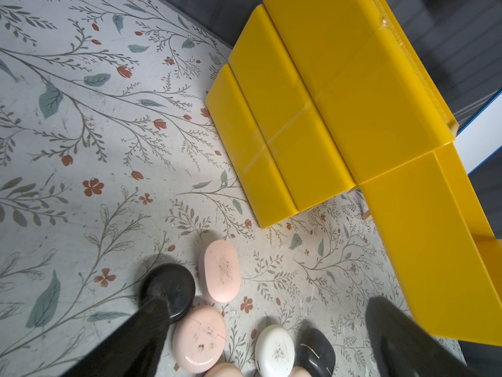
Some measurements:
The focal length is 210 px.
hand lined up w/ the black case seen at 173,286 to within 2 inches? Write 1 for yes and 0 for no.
0

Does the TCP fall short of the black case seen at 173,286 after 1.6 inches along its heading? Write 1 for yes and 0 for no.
1

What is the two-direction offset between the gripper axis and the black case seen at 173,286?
left by 3.2 inches / down by 2.8 inches

